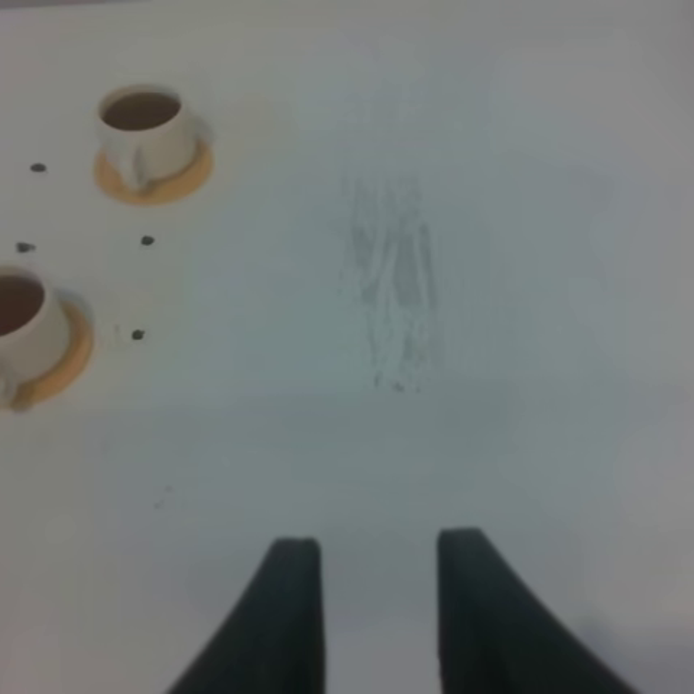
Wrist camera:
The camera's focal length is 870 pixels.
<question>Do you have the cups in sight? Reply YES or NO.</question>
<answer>YES</answer>
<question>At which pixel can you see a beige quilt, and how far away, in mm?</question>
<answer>not visible</answer>
